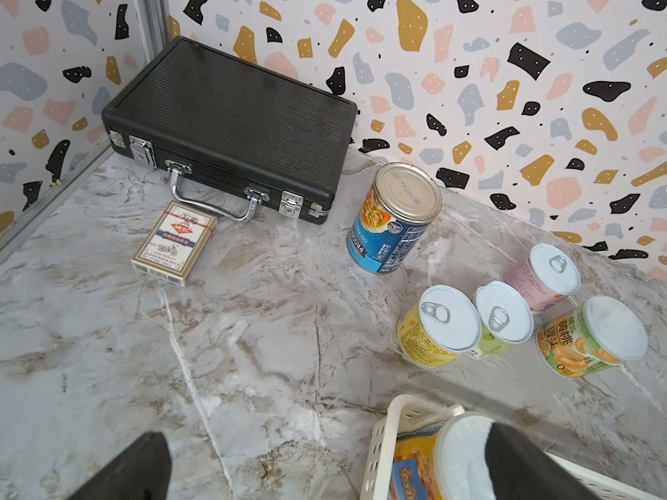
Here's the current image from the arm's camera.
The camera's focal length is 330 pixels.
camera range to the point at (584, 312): 40 cm
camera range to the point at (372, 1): 44 cm
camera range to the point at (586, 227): 60 cm
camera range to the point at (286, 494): 30 cm
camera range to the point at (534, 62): 44 cm
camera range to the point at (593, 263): 57 cm
